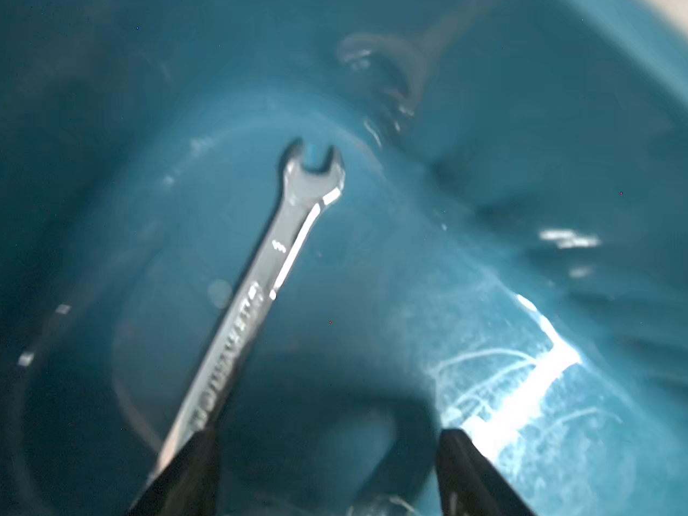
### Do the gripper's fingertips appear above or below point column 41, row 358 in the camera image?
below

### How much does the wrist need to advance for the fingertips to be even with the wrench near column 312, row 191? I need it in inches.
1.1

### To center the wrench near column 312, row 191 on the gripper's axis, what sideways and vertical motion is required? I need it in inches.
left 0.2 and up 2.2

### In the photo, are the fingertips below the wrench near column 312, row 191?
yes

